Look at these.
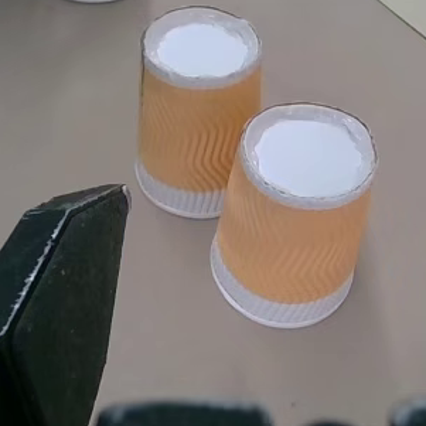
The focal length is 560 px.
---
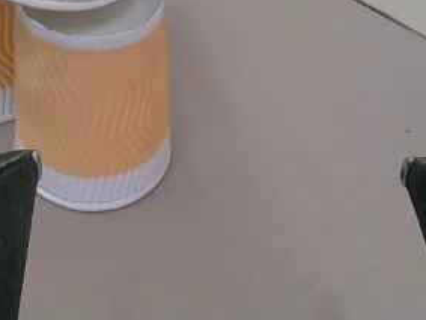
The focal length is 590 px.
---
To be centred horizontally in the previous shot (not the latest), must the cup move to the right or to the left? Left
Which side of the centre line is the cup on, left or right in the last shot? Left
